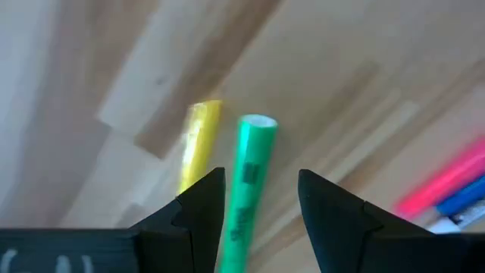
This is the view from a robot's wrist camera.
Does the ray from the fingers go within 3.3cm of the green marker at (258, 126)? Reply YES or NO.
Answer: YES.
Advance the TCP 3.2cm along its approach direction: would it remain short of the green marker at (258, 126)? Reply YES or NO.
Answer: NO.
